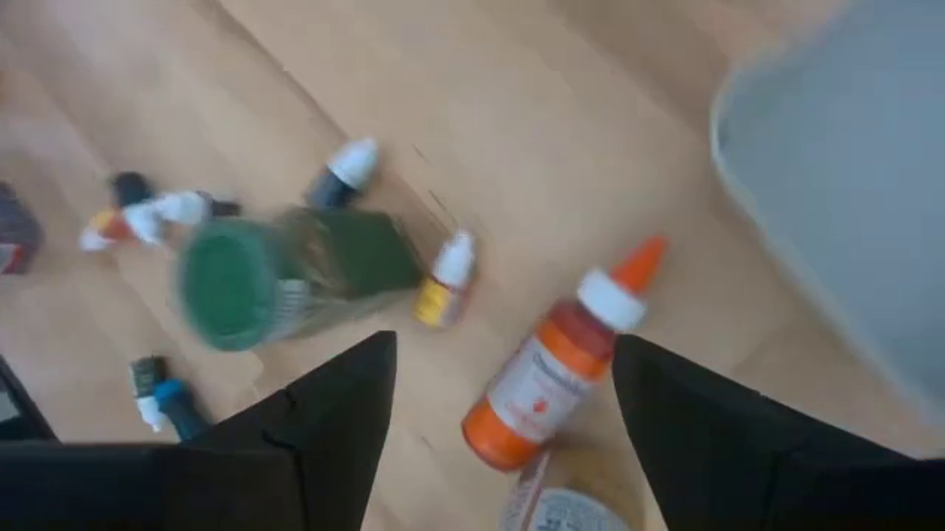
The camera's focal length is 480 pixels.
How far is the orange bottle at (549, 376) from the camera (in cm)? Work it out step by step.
Real size ≈ 12.0 cm
Endpoints: (485, 460), (658, 238)
Apparent size = √((658 − 485)² + (460 − 238)²) = 281 px
Distance = focal length × real size ÷ apparent size = 480 × 12.0 ÷ 281 = 20.5 cm
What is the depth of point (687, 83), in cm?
19.9
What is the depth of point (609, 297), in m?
0.19
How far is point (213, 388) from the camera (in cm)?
30.3
